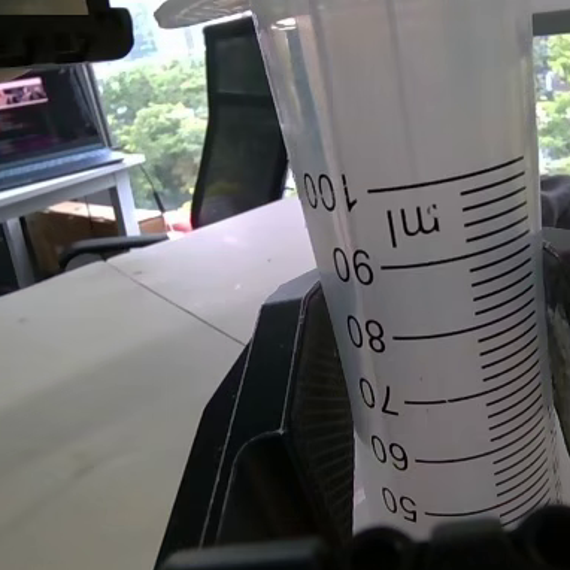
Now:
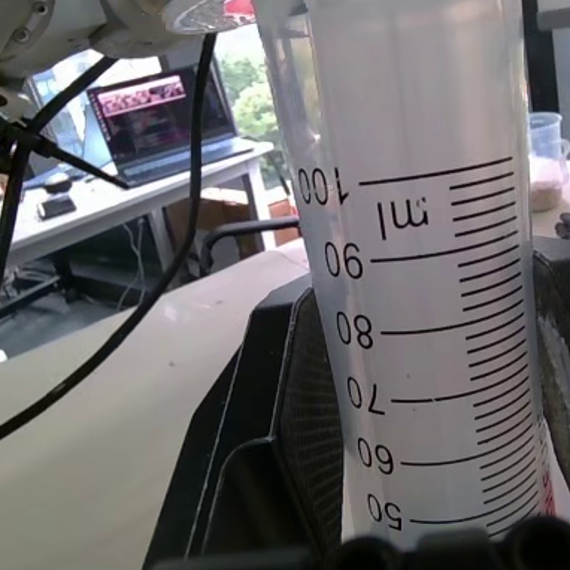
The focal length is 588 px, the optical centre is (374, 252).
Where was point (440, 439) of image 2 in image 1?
moved
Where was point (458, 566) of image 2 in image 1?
on the gripper
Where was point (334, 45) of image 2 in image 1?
moved
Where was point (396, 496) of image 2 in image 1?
moved
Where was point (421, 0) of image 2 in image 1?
moved
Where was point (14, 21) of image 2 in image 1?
out of view
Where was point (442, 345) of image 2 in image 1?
moved
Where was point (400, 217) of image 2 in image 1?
moved
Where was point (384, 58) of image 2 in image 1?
moved
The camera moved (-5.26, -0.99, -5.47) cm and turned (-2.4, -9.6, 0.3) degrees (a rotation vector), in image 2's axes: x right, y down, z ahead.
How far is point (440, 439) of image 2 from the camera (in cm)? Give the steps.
Same point in image 1: it moved, so can't triangulate
Depth ≈ 8.3 cm
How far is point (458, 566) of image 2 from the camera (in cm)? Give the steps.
Same point in image 1: it moves with the camera, so can't triangulate
Depth ≈ 5.5 cm
